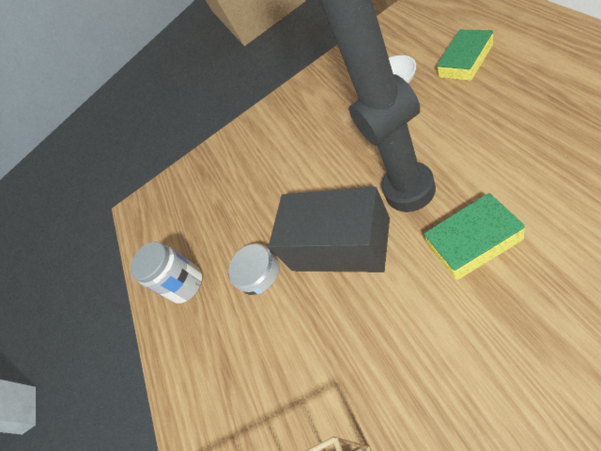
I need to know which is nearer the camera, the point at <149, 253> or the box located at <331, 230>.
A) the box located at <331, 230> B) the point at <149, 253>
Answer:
A) the box located at <331, 230>
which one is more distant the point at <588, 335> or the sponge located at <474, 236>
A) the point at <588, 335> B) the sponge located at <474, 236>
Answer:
B) the sponge located at <474, 236>
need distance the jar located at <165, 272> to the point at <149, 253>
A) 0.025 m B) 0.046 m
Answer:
B) 0.046 m
